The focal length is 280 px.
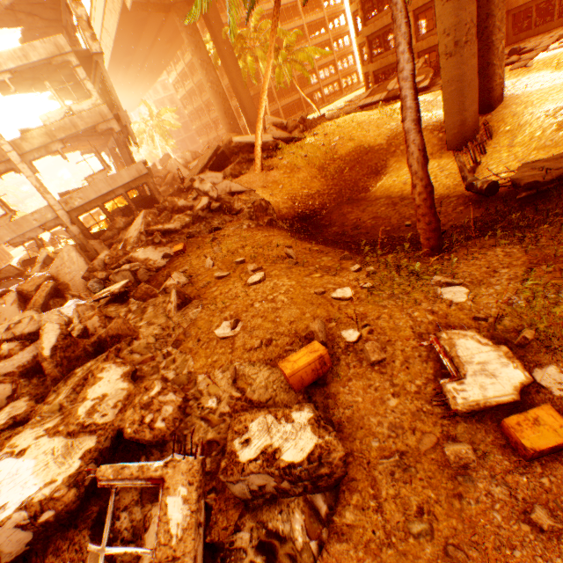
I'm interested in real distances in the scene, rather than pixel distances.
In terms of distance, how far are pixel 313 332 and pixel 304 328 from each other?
1.28 feet

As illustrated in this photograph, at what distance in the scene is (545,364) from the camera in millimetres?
3535

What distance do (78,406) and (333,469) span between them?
4358 millimetres

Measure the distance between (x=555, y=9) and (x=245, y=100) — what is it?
1058 inches

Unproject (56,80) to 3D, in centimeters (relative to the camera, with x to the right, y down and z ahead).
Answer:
(-1285, -1149, 1609)

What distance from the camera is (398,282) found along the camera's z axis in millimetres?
5672

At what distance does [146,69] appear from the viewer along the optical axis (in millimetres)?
45344

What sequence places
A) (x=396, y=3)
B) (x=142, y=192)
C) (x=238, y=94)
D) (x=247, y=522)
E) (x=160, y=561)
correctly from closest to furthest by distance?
(x=160, y=561) → (x=247, y=522) → (x=396, y=3) → (x=142, y=192) → (x=238, y=94)

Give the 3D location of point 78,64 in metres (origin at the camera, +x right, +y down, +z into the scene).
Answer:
(-10.03, -10.72, 13.92)

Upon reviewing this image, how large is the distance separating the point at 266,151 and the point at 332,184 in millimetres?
5011

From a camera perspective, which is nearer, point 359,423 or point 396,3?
point 359,423

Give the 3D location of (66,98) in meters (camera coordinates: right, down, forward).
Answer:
(-14.86, -12.67, 19.45)

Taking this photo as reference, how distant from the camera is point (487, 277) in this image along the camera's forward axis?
16.5 ft

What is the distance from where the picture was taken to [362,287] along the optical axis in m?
5.81

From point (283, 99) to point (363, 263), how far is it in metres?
49.4

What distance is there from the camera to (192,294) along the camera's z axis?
25.4ft

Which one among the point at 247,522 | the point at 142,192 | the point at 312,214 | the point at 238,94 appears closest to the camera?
the point at 247,522

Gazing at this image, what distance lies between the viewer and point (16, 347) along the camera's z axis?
21.5ft

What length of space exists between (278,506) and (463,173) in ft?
45.2

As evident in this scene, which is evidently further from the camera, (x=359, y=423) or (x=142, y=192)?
(x=142, y=192)

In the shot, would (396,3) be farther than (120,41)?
No

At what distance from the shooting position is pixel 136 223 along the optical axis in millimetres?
13781

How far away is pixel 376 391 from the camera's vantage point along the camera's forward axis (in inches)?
158
